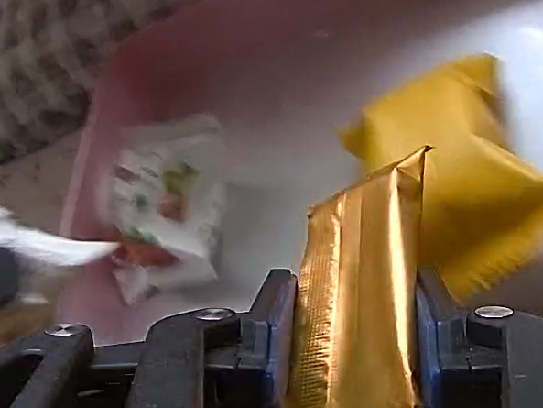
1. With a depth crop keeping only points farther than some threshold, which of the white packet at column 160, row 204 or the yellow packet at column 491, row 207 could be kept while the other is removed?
the white packet
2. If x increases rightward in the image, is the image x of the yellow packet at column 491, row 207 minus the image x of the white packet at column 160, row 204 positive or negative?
positive
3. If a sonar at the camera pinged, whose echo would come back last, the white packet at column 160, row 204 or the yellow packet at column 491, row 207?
the white packet
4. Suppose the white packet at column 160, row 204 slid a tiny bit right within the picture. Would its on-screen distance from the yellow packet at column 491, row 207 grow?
no
